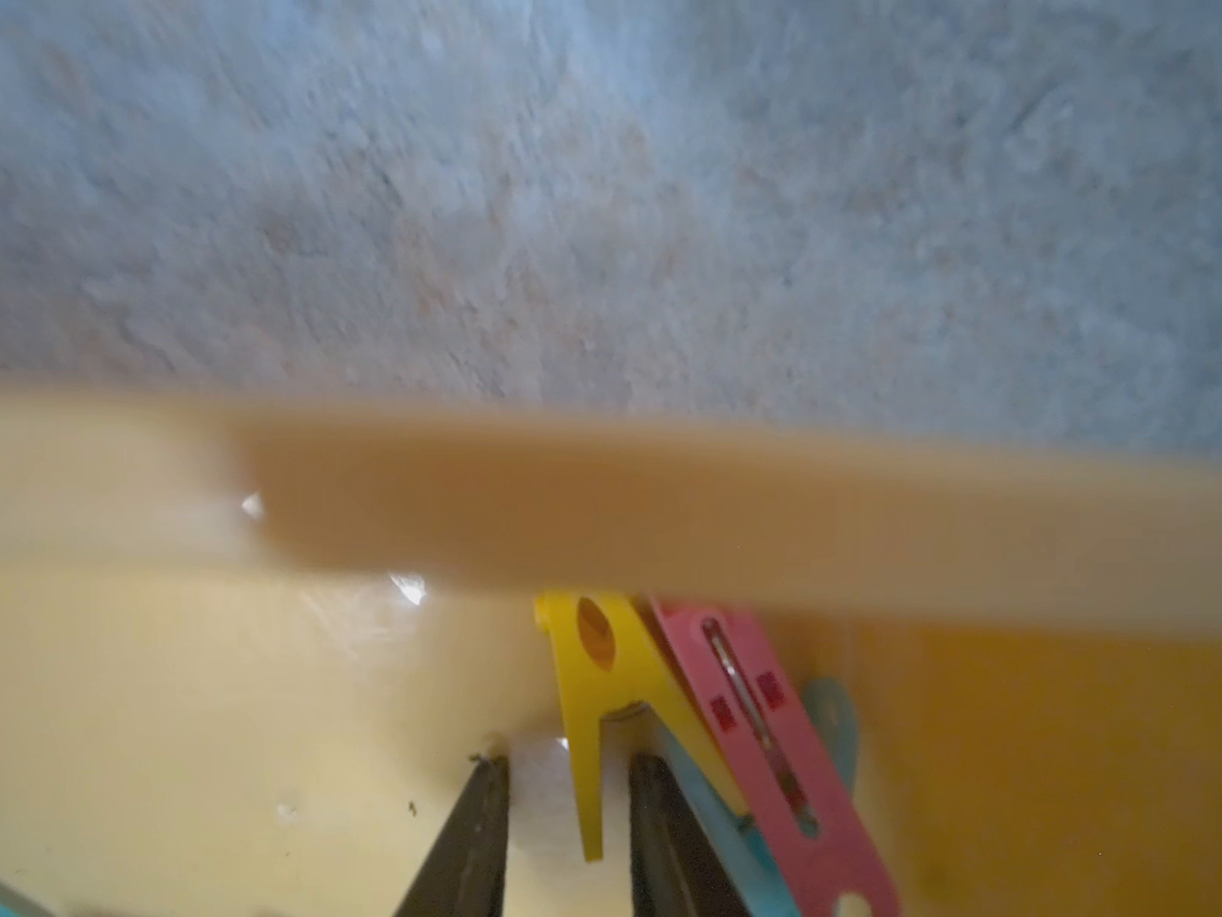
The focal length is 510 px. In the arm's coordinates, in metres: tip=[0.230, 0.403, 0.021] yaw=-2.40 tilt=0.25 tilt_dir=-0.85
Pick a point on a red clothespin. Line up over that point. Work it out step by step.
Red clothespin: at (763, 715)
Where the gripper would land: (574, 776)
Offset right in the image ≈ 0.028 m
Offset up in the image ≈ 0.022 m
Image right, in the arm's axes = (cos(yaw), sin(yaw)) = (cos(-2.40), sin(-2.40)) = (-0.737, -0.675)
Image up, in the arm's axes = (-sin(yaw), cos(yaw)) = (0.675, -0.737)
Move = offset right × image right + offset up × image up = 0.028 × (-0.737, -0.675) + 0.022 × (0.675, -0.737) = (-0.006, -0.035) m
Goal = tip + move = (0.230, 0.403) + (-0.006, -0.035) = (0.224, 0.368) m
Distance to move = √((-0.006)² + (-0.035)²) = 0.036 m
Already lined up (within 0.02 m)? 0.036 ≥ 0.02, so no
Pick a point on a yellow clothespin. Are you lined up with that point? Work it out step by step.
Yellow clothespin: at (604, 676)
Where the gripper would land: (574, 776)
Offset right in the image ≈ 0.005 m
Offset up in the image ≈ 0.024 m
Image right, in the arm's axes = (cos(yaw), sin(yaw)) = (cos(-2.40), sin(-2.40)) = (-0.737, -0.675)
Image up, in the arm's axes = (-sin(yaw), cos(yaw)) = (0.675, -0.737)
Move = offset right × image right + offset up × image up = 0.005 × (-0.737, -0.675) + 0.024 × (0.675, -0.737) = (0.013, -0.021) m
Goal = tip + move = (0.230, 0.403) + (0.013, -0.021) = (0.243, 0.382) m
Distance to move = √(0.013² + (-0.021)²) = 0.025 m
Lined up (within 0.02 m)? 0.025 ≥ 0.02, so no
